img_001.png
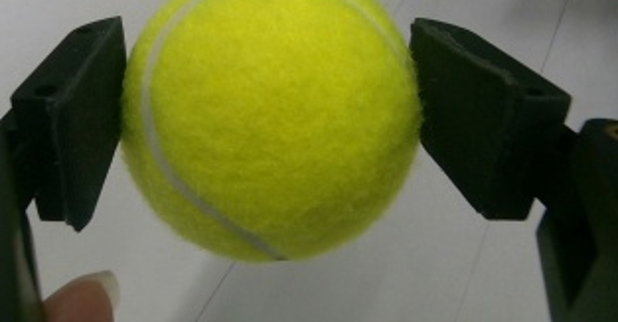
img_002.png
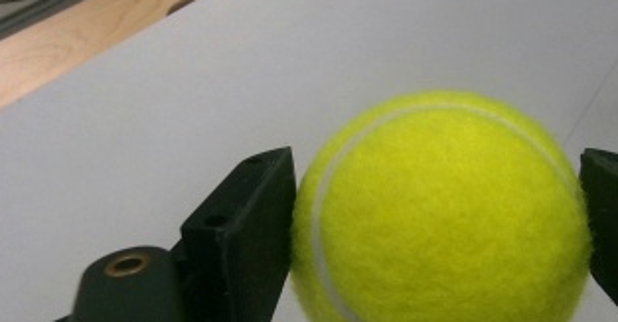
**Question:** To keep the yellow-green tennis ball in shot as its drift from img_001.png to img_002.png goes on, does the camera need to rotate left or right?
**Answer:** Right

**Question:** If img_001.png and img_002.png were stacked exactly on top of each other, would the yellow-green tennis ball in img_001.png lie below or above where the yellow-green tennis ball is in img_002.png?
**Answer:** Above

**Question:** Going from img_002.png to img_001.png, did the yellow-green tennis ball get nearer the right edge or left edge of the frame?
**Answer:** Left edge

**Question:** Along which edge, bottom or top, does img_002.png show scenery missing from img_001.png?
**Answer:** Top

